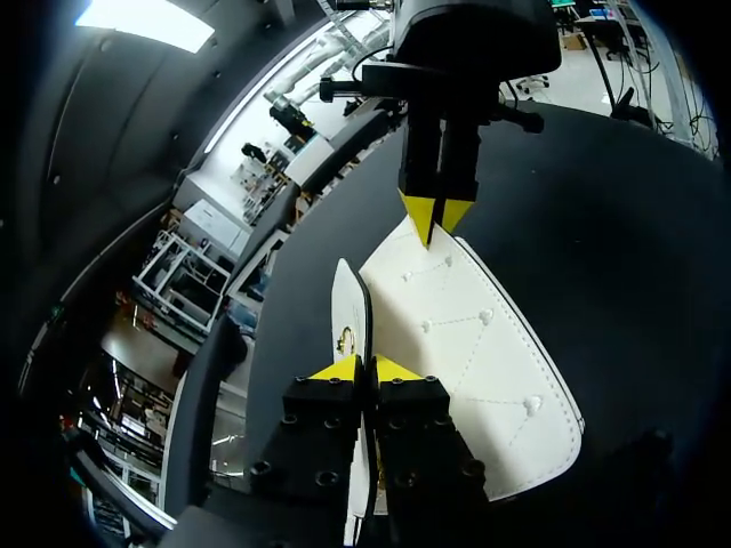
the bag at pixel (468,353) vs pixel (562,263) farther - Pixel (562,263).
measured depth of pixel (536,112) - 234 millimeters.
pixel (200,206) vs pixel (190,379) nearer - Pixel (190,379).
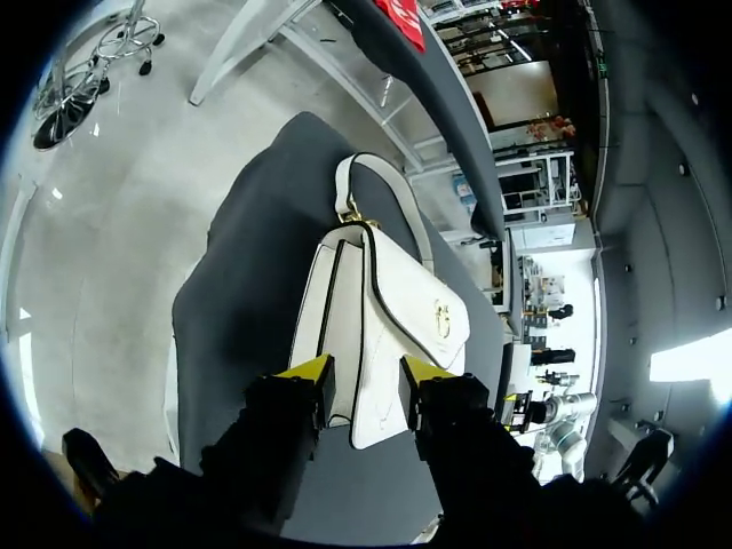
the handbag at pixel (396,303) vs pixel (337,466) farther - Pixel (337,466).
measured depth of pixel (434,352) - 166 millimeters.
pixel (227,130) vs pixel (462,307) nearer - Pixel (462,307).
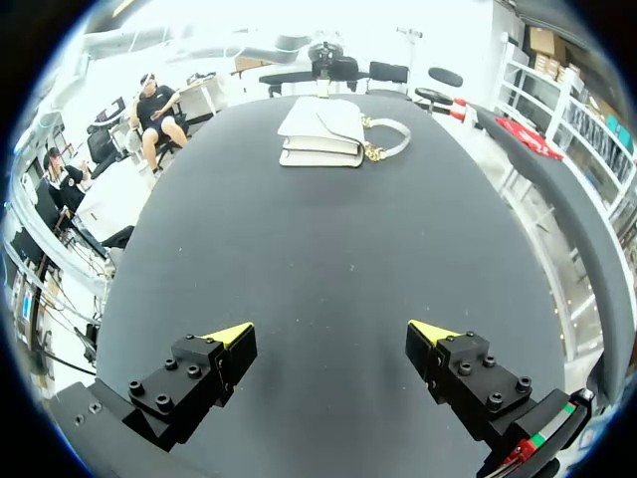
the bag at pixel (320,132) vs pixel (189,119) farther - Pixel (189,119).
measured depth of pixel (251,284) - 207 millimeters.
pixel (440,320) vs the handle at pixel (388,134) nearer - Pixel (440,320).
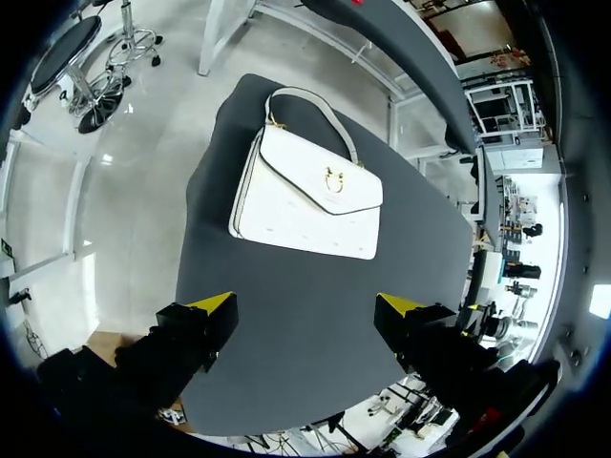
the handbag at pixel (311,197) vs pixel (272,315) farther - Pixel (272,315).
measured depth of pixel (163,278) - 810 millimeters.
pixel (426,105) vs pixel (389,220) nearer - Pixel (389,220).
